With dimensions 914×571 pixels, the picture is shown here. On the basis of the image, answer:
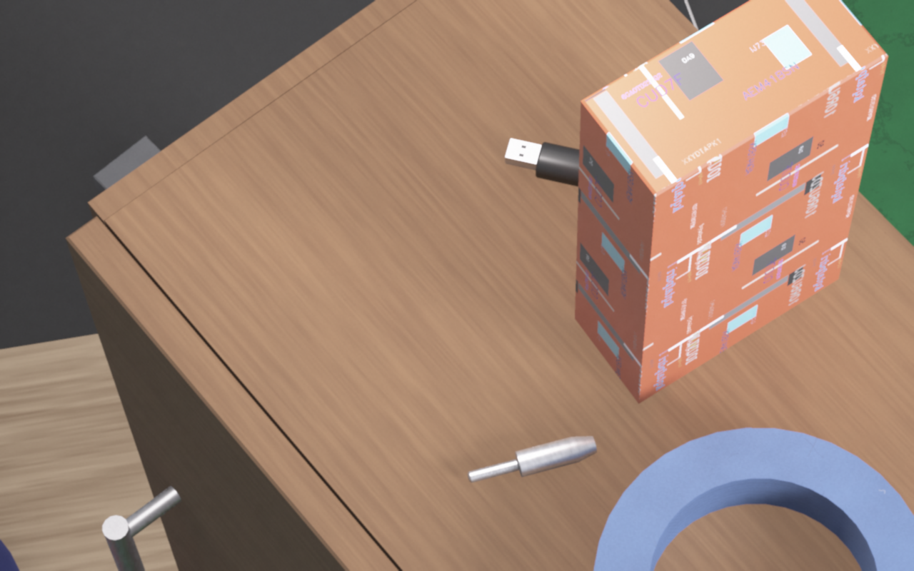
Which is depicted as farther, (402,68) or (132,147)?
(132,147)

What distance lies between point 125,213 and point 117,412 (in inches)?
22.42

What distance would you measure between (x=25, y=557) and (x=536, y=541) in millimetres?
640

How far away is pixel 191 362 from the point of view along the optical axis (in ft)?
3.273

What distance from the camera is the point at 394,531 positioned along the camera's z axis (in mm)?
968

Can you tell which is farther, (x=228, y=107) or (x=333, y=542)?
(x=228, y=107)

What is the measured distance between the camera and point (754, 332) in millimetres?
997

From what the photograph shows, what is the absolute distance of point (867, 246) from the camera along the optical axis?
101.0 cm

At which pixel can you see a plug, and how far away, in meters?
(545, 160), 1.015 meters

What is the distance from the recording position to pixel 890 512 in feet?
3.088

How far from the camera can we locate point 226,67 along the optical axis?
5.500 ft

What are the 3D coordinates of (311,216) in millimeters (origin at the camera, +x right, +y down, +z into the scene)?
(-53, -25, 1021)

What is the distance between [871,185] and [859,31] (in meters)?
1.631

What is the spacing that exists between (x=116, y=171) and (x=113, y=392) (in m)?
0.130

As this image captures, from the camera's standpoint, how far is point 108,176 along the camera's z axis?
1.619 m

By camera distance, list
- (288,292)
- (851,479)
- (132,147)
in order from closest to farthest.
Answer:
1. (851,479)
2. (288,292)
3. (132,147)

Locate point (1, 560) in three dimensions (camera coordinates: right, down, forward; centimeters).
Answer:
(-24.6, 14.9, 152.1)

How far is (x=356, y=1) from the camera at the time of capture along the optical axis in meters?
1.694
